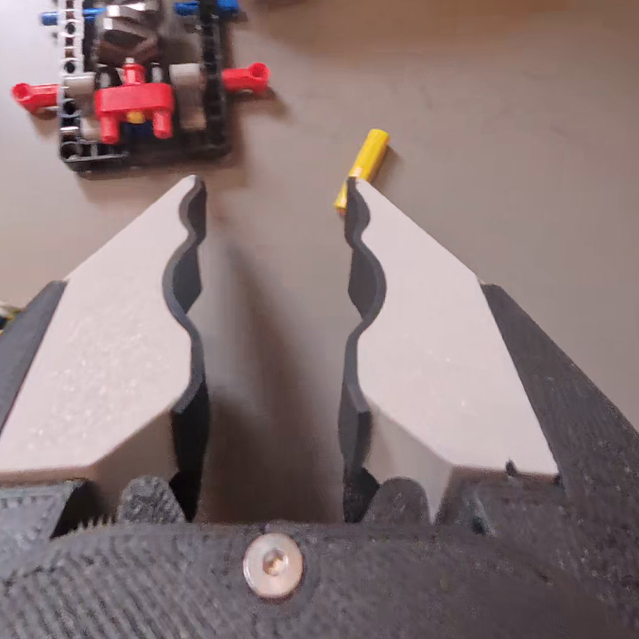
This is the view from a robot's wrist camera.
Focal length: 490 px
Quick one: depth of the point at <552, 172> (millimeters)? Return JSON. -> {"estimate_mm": 178}
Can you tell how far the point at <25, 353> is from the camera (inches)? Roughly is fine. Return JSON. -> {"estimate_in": 3}
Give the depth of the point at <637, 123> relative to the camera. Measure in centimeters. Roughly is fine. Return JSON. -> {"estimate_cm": 18}
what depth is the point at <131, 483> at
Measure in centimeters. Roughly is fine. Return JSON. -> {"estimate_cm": 7}
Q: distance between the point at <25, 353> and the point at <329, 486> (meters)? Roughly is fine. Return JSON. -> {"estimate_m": 0.11}
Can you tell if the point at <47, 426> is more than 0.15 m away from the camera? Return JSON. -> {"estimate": false}
